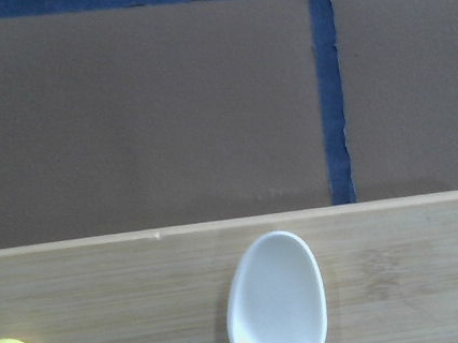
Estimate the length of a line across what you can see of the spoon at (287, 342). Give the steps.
Real span ≈ 3.1 cm
Opposite edges: (231, 342), (324, 342)
Span in pixels = 324 - 231 = 93 px
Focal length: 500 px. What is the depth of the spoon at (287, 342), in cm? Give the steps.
Distance from the camera = focal length × real span / span in pixels = 500 × 3.1 / 93 = 16.7 cm
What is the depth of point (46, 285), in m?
0.168
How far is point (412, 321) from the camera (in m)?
0.178
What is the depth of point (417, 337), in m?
0.178
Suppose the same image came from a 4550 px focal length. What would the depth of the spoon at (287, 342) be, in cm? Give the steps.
Distance from the camera = focal length × real span / span in pixels = 4550 × 3.1 / 93 = 151.7 cm
